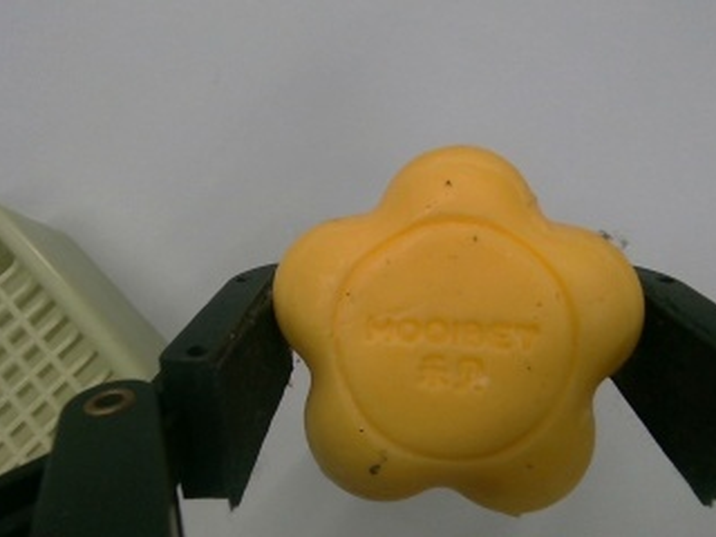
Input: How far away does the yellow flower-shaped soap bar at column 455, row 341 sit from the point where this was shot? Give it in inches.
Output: It's about 2.6 in away.
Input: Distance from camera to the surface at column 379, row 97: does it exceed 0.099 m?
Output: yes
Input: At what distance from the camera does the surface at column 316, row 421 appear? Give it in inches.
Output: Looks like 2.9 in.
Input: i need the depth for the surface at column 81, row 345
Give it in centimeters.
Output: Depth: 17.6 cm.
